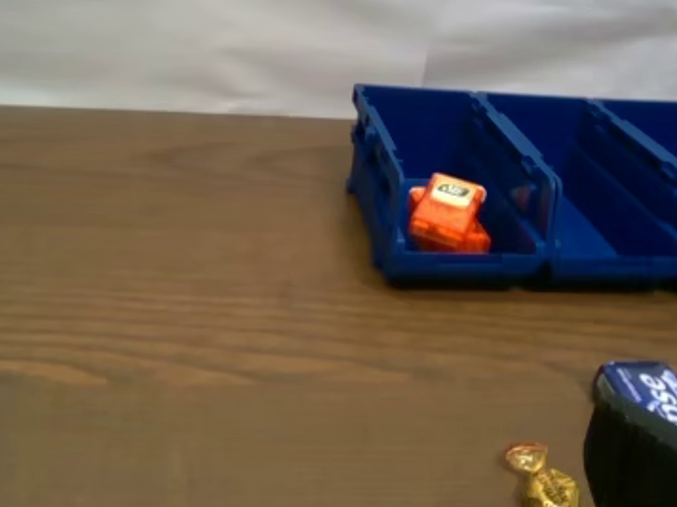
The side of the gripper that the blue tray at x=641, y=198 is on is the right.
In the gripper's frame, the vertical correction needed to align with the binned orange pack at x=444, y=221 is 11.3 centimetres down.
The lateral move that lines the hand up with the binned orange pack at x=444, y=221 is 8.9 centimetres right.
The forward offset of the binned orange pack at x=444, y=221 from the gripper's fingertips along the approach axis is 28.4 centimetres.
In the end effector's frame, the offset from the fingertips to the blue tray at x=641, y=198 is 23.6 centimetres right, 11.6 centimetres down and 33.2 centimetres forward.
